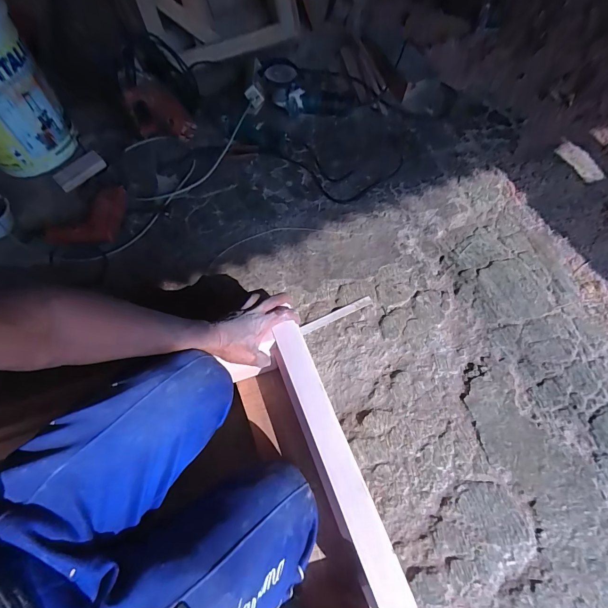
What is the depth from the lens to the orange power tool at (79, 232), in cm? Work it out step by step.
Edges: (27, 240), (120, 185)
True size across the line of sight ≈ 28.6 cm
Size in the image = √((120 - 27)² + (240 - 185)²) = 108 px
Focal length ≈ 340 px
Distance from the camera = focal length · true size / size in the image = 340 · 28.6 / 108 = 90.0 cm
